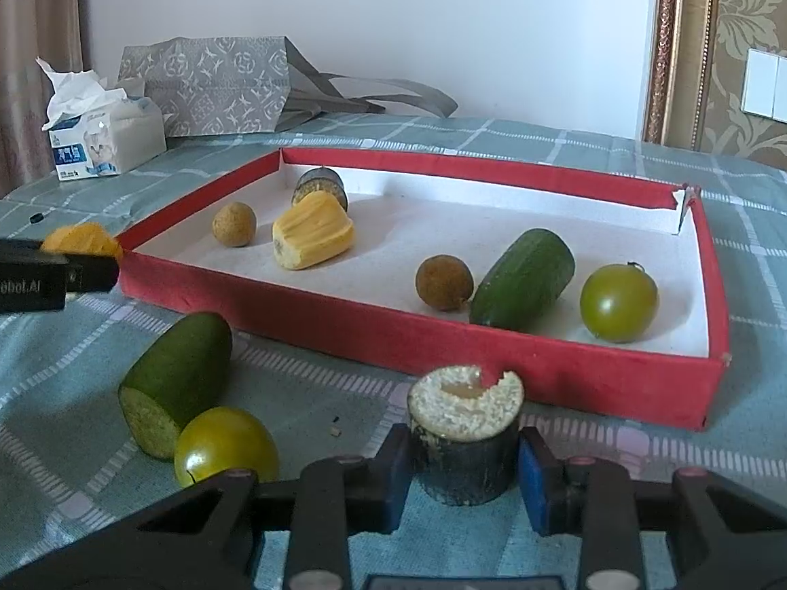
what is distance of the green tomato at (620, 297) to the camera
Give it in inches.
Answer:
8.2 in.
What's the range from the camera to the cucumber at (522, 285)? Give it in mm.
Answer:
213 mm.
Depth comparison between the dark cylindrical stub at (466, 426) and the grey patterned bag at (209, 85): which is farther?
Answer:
The grey patterned bag.
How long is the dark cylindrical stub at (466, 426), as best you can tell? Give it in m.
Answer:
0.041 m.
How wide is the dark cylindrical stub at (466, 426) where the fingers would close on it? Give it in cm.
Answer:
2.8 cm.
